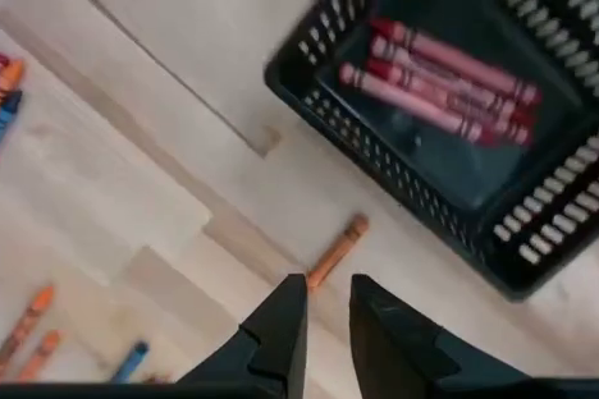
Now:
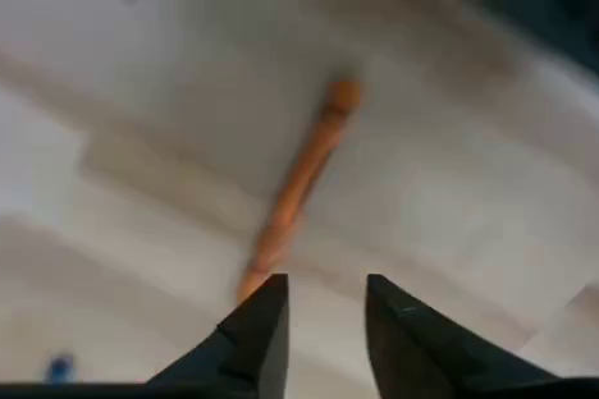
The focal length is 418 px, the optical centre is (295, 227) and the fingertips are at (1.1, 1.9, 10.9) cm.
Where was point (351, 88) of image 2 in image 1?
[364, 222]
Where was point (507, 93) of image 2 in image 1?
[443, 251]
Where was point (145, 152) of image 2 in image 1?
[242, 230]
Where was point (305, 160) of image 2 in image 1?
[331, 255]
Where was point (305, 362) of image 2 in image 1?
[320, 394]
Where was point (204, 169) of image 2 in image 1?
[274, 248]
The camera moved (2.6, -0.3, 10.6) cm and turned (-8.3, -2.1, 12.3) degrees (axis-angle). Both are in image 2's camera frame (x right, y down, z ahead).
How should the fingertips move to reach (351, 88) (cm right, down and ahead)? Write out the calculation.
Same point in image 1: (364, 222)
Lens distortion: small
With the camera's turn undone = (364, 222) rotated by (8.3, 2.1, -12.3) degrees = (372, 144)
Disparity in y = 144 - 88 = 56 px
Pixels from centre = 144 - 227 = -83 px
Depth = (focal length × move down - pixels from centre × move ahead) / disparity = (418 × (-0.3) - (-83) × 10.6) / 56 = (-125.4 - (-879.8)) / 56 = 754.4 / 56 = 13.5 cm
Right of the camera = (x - centre x) × depth / focal length = (351 - 295) × 13.5 / 418 = 1.8 cm
Down from the camera = (y - centre y) × depth / focal length = (88 - 227) × 13.5 / 418 = -4.5 cm
Offset = (right, down, depth) - fingertips = (1.8, -4.5, 13.5) - (1.1, 1.9, 10.9) = (0.7, -6.4, 2.6) cm
If I closed now, would that point be between the fingertips? no
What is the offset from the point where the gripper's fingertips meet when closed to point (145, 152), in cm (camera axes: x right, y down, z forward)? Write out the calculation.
Same point in image 1: (242, 230)
Lens distortion: small
With the camera's turn undone = (242, 230) rotated by (8.3, 2.1, -12.3) degrees = (252, 179)
Disparity in x = 252 - 145 = 107 px
Pixels from centre = 252 - 295 = -43 px
Depth = (focal length × move right - pixels from centre × move ahead) / disparity = (418 × 2.6 - (-43) × 10.6) / 107 = (1086.8 - (-455.8)) / 107 = 1542.6 / 107 = 14.4 cm
Right of the camera = (x - centre x) × depth / focal length = (145 - 295) × 14.4 / 418 = -5.2 cm
Down from the camera = (y - centre y) × depth / focal length = (152 - 227) × 14.4 / 418 = -2.6 cm
Offset = (right, down, depth) - fingertips = (-5.2, -2.6, 14.4) - (1.1, 1.9, 10.9) = (-6.3, -4.5, 3.5) cm
If I closed now, would that point be between the fingertips? no
